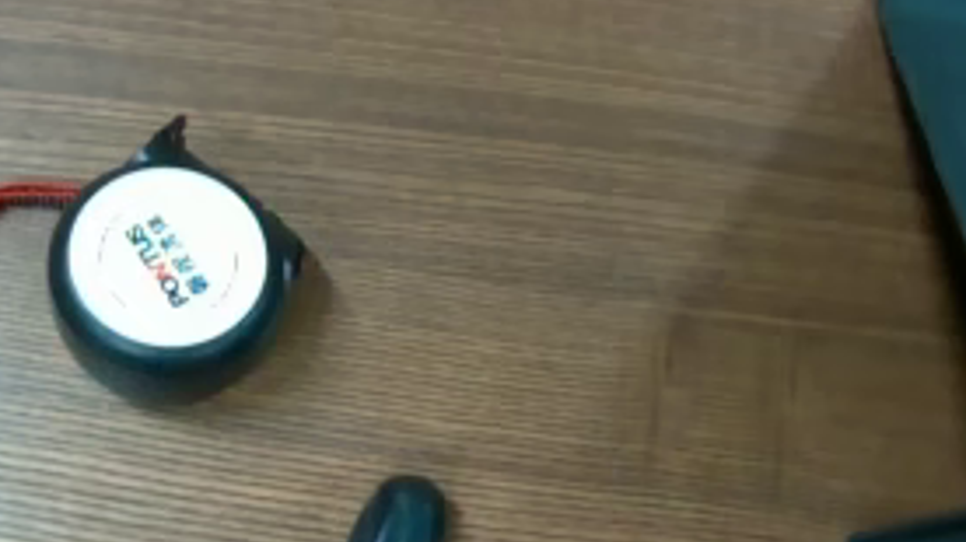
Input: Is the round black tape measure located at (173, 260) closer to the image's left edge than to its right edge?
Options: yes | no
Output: yes
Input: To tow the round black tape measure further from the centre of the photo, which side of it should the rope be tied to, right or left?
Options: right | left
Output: left
